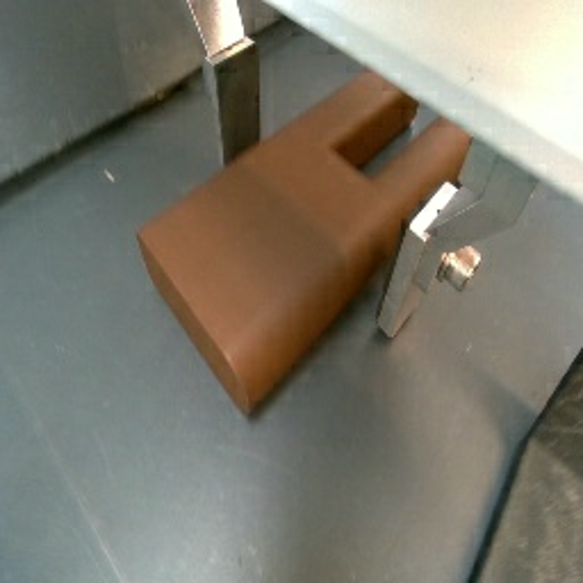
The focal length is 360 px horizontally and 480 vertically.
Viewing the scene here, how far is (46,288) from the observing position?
0.463ft

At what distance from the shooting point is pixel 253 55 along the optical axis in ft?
0.505

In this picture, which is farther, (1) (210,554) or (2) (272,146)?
(2) (272,146)

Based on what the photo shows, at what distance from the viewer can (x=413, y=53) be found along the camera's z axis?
2.63 inches

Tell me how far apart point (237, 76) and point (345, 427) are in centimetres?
11.7

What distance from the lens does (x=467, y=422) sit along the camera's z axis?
0.117 m

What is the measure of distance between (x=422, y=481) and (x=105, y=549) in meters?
0.093

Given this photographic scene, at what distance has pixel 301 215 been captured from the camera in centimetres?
12.8

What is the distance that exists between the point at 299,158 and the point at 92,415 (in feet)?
0.337

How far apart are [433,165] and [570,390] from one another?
7.7 cm

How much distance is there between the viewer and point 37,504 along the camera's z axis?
0.103m

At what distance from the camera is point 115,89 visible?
0.600 ft

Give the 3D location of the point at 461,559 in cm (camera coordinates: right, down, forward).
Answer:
(4.9, 5.5, 9.8)

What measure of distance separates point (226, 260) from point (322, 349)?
4.2 cm

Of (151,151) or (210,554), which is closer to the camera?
(210,554)

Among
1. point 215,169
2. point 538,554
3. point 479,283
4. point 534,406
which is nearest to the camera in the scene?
point 538,554

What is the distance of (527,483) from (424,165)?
92mm

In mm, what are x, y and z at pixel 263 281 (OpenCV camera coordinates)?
(-7, -3, 113)

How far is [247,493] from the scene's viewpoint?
106 mm

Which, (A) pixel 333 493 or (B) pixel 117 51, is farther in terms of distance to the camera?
(B) pixel 117 51

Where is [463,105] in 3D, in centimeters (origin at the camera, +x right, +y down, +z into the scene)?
(3.2, -2.5, 6.4)

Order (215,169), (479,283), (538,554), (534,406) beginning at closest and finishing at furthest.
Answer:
(538,554), (534,406), (479,283), (215,169)

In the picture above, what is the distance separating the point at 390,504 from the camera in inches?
4.13
